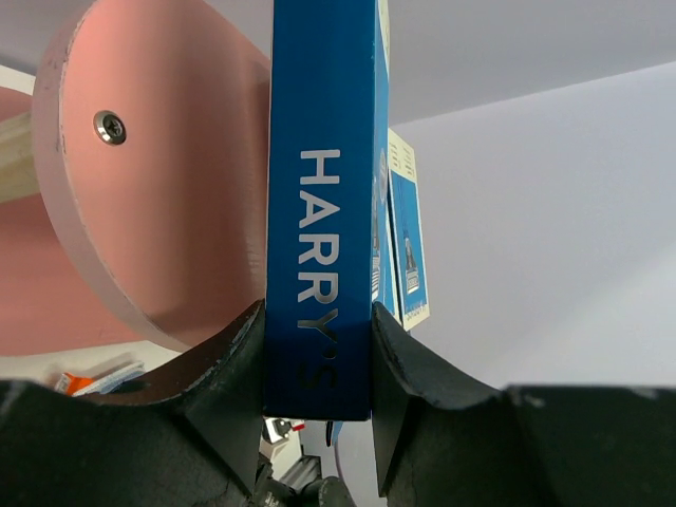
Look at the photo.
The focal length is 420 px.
Depth reading at point (239, 51)? A rough figure will do. Answer in a sentence.

The picture puts point (239, 51) at a depth of 9 in.

How far is point (277, 281) from me, looking through this camera? A rough figure will do. Answer in a sentence.

The distance from the camera to point (277, 281) is 5 in.

Distance of point (32, 311) from the lens? A rough figure will do. Answer in a sentence.

From where the picture was taken, point (32, 311) is about 11 in away.

